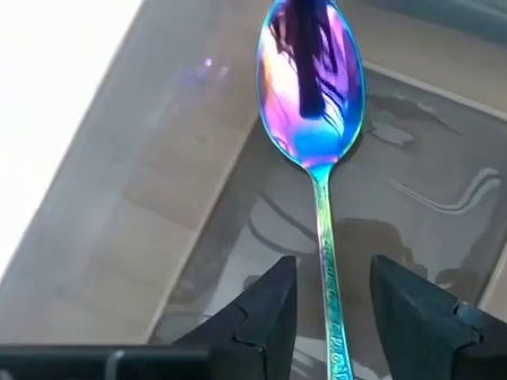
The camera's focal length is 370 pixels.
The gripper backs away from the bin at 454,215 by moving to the left.
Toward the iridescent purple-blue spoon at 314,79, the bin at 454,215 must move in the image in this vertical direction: up.
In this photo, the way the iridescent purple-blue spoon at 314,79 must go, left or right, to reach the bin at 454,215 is right.
